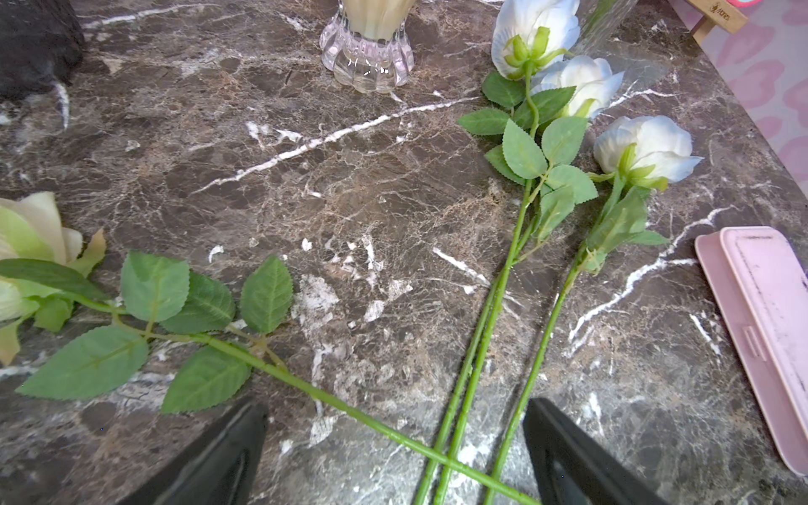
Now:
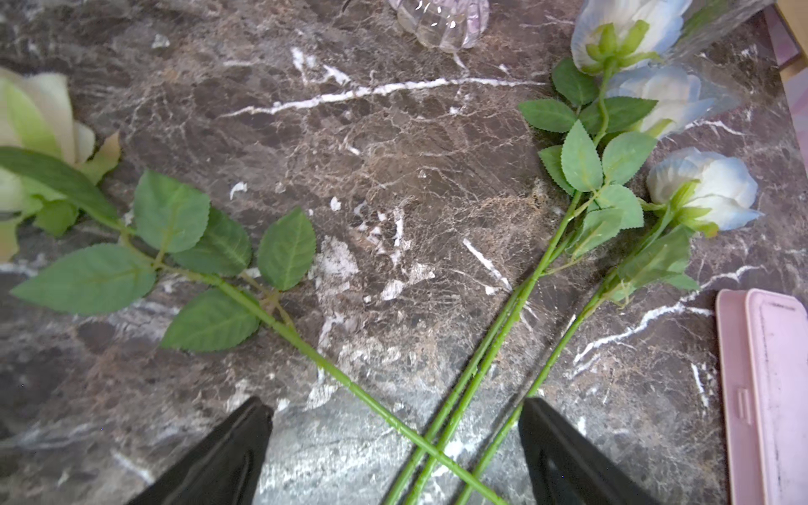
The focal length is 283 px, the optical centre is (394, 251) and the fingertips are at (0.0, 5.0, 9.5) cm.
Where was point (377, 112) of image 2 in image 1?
[331, 157]
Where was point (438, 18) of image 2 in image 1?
[368, 67]
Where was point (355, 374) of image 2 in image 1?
[353, 400]
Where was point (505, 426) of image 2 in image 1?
[514, 418]
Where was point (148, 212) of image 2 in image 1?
[134, 290]
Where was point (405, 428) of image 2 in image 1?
[415, 443]
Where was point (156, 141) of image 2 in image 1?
[137, 227]
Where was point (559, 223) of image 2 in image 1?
[520, 212]
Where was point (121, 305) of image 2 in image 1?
[119, 382]
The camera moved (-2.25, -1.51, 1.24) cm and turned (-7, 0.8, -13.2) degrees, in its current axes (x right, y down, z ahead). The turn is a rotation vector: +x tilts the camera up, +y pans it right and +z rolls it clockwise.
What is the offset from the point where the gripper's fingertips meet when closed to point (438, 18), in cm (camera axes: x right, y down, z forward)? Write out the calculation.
Match in image 1: (368, 67)
Lens distortion: small, but non-square pixels can throw off triangulation
Estimated depth ≈ 22.7 cm
Right of the camera ≈ 3.5 cm
Down from the camera ≈ -17.6 cm
Offset = (right, down, depth) - fingertips = (3.5, -17.6, 22.7) - (0.0, 5.0, 9.5) = (3.5, -22.6, 13.2) cm
Between the fingers? no
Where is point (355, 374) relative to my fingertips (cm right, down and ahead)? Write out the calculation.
Match in image 1: (353, 400)
Lens distortion: small
Corrected for the turn = (353, 400) rotated by (7, -0.8, 13.2) degrees = (324, 346)
Parallax in x = 324 - 355 = -31 px
Pixels from centre = 324 - 394 = -70 px
Depth = (focal length × move right - pixels from centre × move ahead) / parallax = (283 × (-2.25) - (-70) × 1.24) / (-31) = (-636.75 - (-86.8)) / (-31) = -549.95 / (-31) = 17.7 cm
Right of the camera ≈ -2.4 cm
Down from the camera ≈ 7.2 cm
Offset = (right, down, depth) - fingertips = (-2.4, 7.2, 17.7) - (0.0, 5.0, 9.5) = (-2.4, 2.2, 8.2) cm
Between the fingers? no
